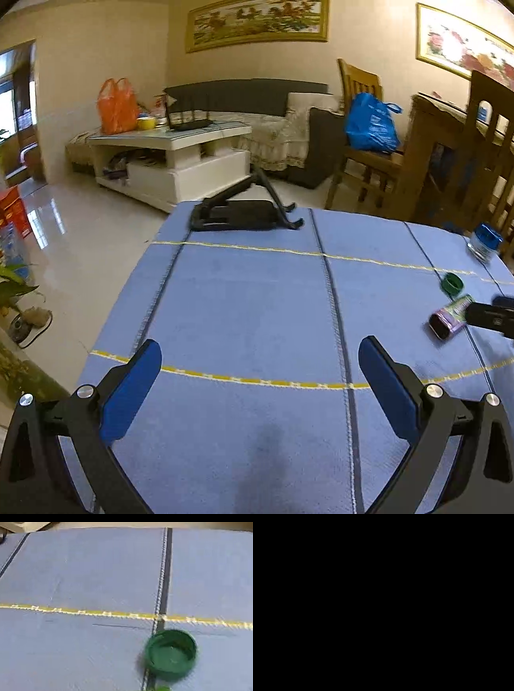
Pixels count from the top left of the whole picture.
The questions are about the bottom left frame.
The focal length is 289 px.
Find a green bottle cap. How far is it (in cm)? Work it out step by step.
Pixel: (171, 656)
Edge pixels: (144, 649), (195, 661)
Span in pixels = √((195 − 144)² + (661 − 649)²) = 52 px
True span ≈ 3.4 cm
Distance from the camera = focal length × true span ÷ span in pixels = 289 × 3.4 ÷ 52 = 18.9 cm
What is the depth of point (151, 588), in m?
0.23
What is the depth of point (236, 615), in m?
0.20
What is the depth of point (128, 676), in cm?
18.8
